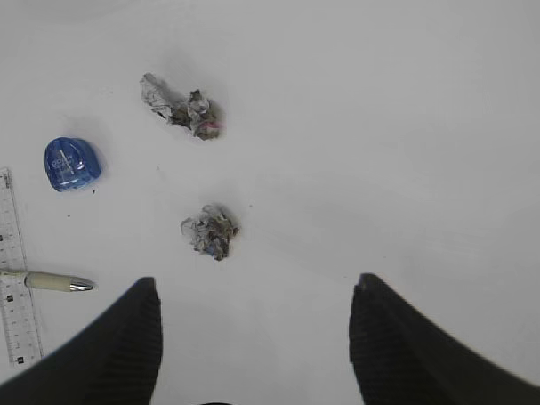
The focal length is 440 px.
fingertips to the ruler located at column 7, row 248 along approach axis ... 22.2 centimeters.
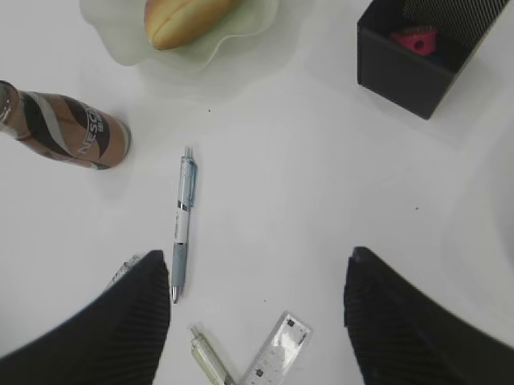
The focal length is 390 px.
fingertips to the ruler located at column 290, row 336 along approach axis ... 15.6 centimeters.
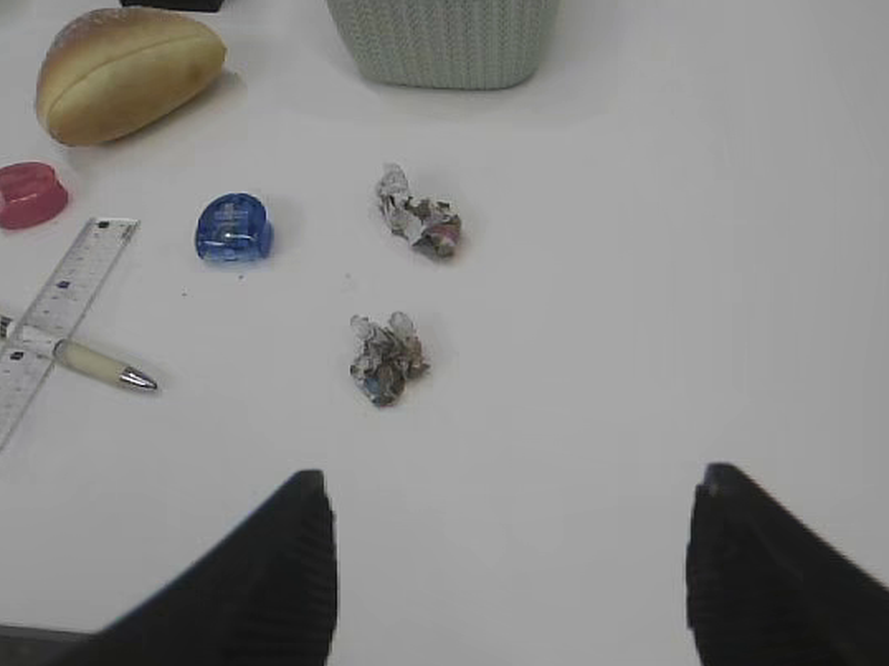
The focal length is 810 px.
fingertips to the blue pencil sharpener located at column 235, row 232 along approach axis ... 32.1 centimeters.
